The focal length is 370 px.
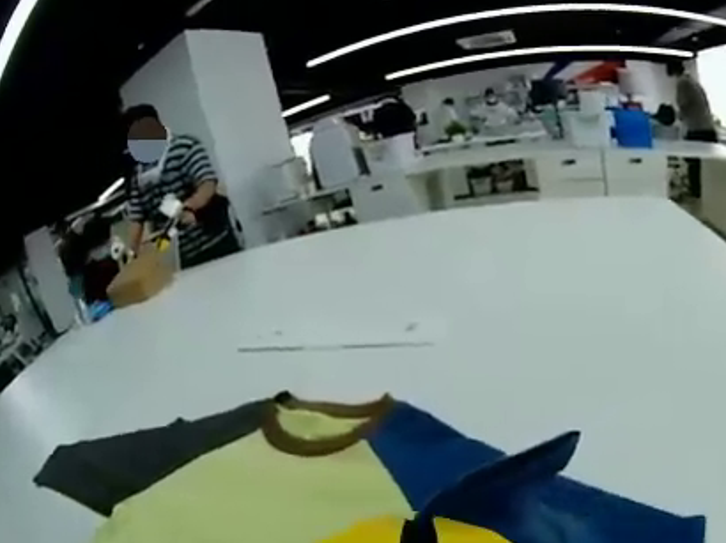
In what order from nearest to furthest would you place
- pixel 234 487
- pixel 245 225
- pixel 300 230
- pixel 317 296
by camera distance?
pixel 234 487, pixel 317 296, pixel 245 225, pixel 300 230

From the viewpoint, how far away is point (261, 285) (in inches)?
31.30

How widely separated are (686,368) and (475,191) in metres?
4.68

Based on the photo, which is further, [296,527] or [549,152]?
[549,152]

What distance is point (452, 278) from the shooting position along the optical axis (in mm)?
528

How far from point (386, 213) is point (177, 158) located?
1373mm

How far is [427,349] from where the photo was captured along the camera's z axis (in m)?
0.38

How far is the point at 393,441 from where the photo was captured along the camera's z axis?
26.2cm

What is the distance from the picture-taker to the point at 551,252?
528 millimetres

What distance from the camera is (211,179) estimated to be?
1.55 metres

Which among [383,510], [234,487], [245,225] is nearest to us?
[383,510]

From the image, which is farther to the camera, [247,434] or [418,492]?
[247,434]

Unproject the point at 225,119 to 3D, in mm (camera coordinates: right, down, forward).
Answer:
(-1142, -1289, 2783)

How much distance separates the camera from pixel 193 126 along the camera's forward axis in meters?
2.67

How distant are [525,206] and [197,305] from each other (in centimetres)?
80.2

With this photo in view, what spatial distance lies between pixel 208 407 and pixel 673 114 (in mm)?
4092

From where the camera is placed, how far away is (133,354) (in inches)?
26.72

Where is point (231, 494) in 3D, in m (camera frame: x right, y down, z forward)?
(-0.113, 0.172, 0.250)

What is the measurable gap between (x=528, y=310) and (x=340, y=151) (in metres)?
2.28

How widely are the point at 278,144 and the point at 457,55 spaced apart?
12.438 feet

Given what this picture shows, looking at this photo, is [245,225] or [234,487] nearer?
[234,487]

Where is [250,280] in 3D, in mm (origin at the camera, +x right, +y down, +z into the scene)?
(-269, 14, 871)

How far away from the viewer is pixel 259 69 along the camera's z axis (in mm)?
3163
